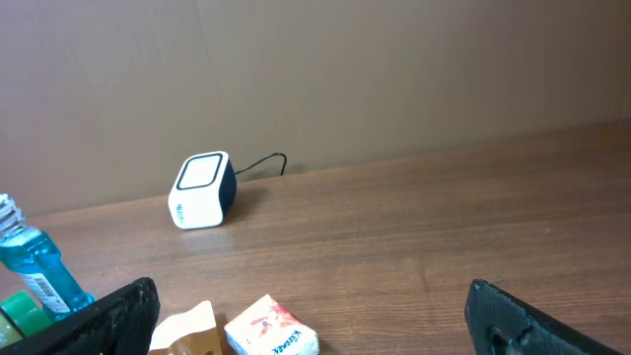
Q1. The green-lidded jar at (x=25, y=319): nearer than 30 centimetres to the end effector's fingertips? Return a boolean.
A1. false

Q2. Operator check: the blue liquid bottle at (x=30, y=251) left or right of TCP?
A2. I'm going with left.

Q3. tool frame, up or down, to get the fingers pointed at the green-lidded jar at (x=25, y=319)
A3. You'd move down.

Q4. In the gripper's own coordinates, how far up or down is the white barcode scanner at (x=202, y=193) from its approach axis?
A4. It's 16.2 centimetres down.

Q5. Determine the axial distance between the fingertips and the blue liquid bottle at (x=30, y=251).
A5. Roughly 17.5 centimetres.

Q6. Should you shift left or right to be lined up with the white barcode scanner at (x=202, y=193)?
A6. Left, I think.

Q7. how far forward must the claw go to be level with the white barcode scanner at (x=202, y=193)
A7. Still 37.4 centimetres.

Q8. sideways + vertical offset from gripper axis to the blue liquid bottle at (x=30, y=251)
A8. It's 27.4 centimetres left and 12.2 centimetres down.

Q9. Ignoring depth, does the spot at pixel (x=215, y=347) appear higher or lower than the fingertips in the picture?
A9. The spot at pixel (x=215, y=347) is lower in the picture.

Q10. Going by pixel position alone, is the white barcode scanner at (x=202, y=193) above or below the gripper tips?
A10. In the photo, the white barcode scanner at (x=202, y=193) is above the gripper tips.

